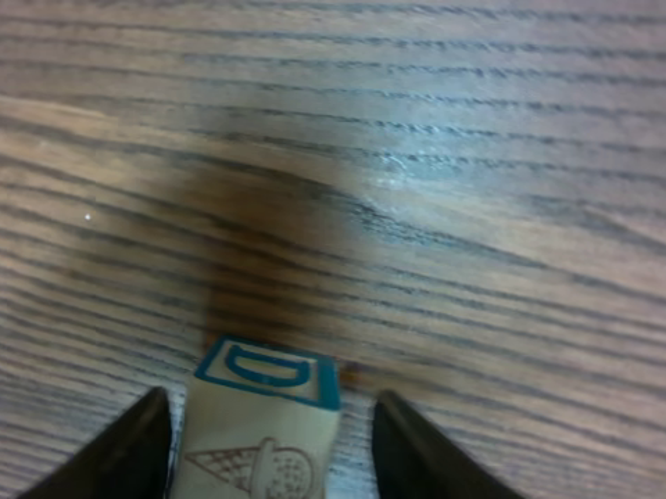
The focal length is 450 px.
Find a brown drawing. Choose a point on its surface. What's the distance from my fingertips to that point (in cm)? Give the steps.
Where the fingertips would meet: pixel (268, 412), depth ~ 9.5 cm
Brown drawing: pixel (268, 470), depth ~ 8.2 cm
Forward = object depth - fingertip depth = 8.2 - 9.5 = -1.3 cm
Right of the fingertips ~ 0.0 cm
Down from the fingertips ~ 0.6 cm
Total distance = sqrt(forward**2 + right**2 + down**2) = sqrt((-1.3)**2 + 0.0**2 + 0.6**2) = 1.4 cm
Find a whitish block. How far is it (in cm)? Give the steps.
Location: (262, 413)
Edges: (185, 414), (333, 440)
Apparent size = sqrt((333 - 185)**2 + (440 - 414)**2) = 150 px
Physical size ~ 2.8 cm
Depth = focal length * physical size / apparent size = 450 * 2.8 / 150 = 8.4 cm
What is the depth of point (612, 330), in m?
0.11
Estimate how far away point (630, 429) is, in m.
0.11
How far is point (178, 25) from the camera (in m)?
0.11
